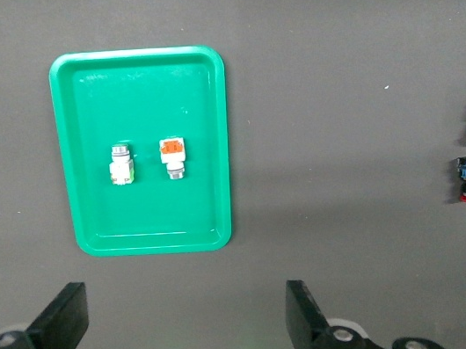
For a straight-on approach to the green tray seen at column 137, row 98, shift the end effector 11 centimeters to the left and 15 centimeters up.
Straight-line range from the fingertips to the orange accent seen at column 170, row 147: 39 centimeters.
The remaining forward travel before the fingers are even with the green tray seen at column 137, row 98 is 40 centimeters.
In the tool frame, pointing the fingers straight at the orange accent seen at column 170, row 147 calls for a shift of 5 centimeters to the left and 7 centimeters up.
